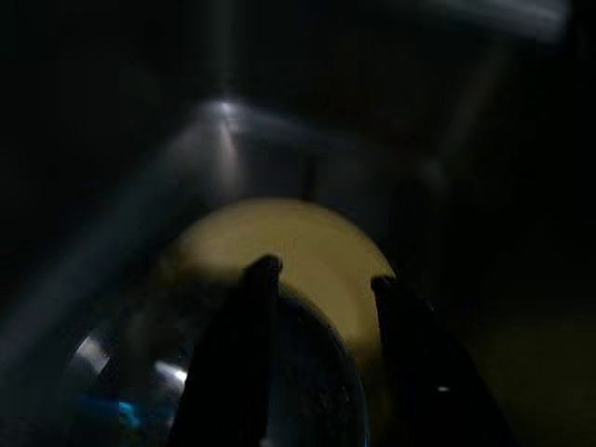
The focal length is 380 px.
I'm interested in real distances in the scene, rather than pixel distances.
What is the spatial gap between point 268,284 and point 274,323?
0.051 ft

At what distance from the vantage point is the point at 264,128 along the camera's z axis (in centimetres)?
36.5

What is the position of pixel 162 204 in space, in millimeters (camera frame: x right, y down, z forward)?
(-110, -11, 306)

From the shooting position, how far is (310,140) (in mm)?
364

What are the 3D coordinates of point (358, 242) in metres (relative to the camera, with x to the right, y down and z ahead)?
(0.039, 0.017, 0.257)

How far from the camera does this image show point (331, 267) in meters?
0.25

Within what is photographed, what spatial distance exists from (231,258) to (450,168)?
0.666 ft

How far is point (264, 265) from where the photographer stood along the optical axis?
0.11 m

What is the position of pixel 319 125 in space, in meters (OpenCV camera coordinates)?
(0.019, -0.088, 0.361)

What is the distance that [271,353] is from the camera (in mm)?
78

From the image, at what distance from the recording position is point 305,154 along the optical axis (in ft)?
1.17

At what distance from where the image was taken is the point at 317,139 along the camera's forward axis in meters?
0.36

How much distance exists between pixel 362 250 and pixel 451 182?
121 mm

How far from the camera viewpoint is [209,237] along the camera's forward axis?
24.9 cm

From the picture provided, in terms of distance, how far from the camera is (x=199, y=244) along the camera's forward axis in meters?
0.24
